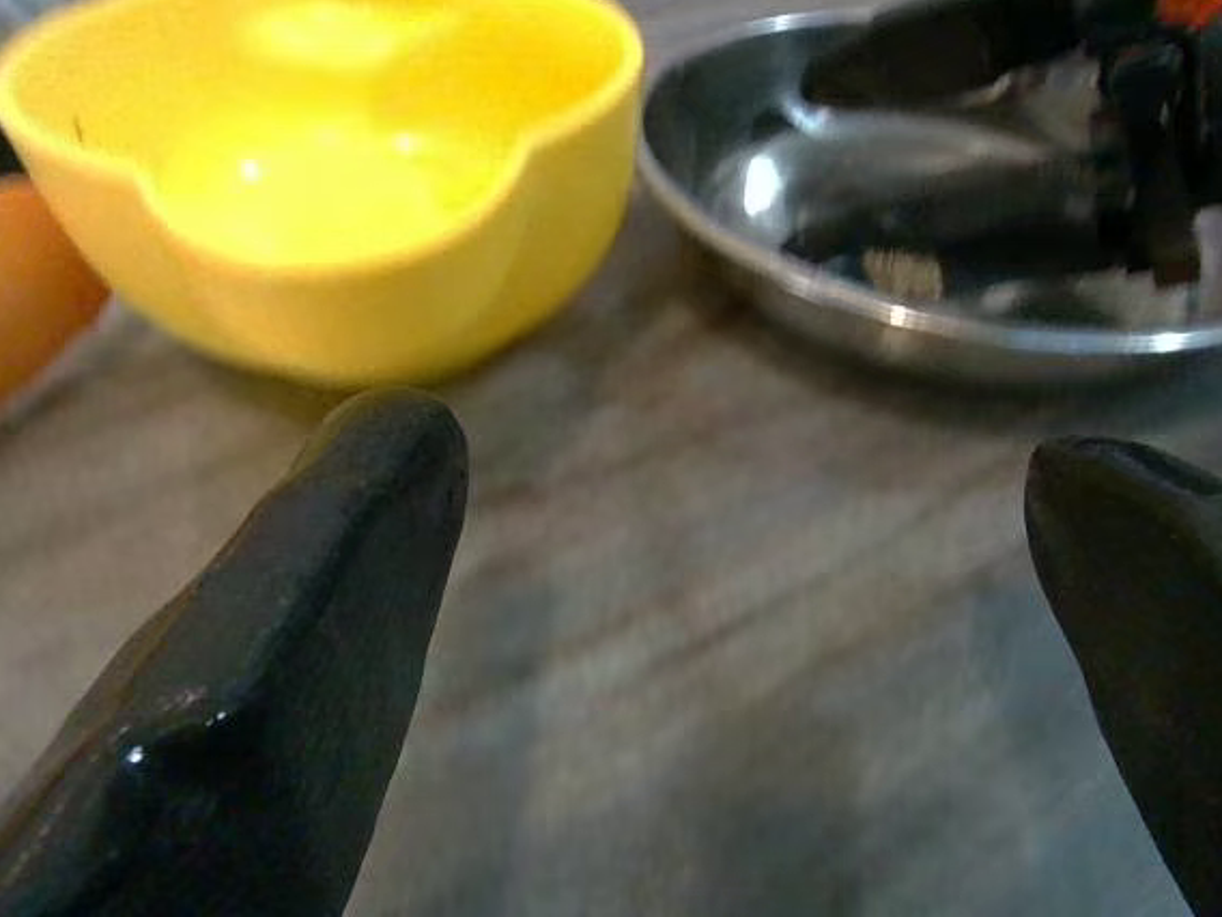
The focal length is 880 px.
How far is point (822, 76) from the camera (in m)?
0.242
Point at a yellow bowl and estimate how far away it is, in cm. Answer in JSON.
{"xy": [319, 164], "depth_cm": 20.6}
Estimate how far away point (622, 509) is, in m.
0.152
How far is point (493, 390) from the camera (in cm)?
17.3
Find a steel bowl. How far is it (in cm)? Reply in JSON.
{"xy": [900, 323], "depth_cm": 15.8}
